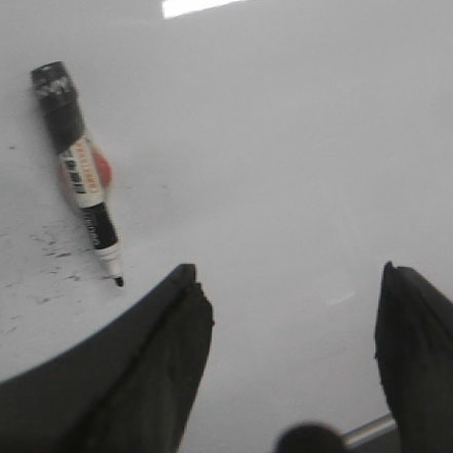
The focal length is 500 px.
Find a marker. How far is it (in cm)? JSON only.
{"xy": [55, 90], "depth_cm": 26.7}
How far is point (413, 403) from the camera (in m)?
0.10
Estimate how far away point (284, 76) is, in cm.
32.8
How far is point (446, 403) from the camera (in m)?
0.08
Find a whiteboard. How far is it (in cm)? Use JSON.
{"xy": [301, 136], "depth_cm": 34.4}
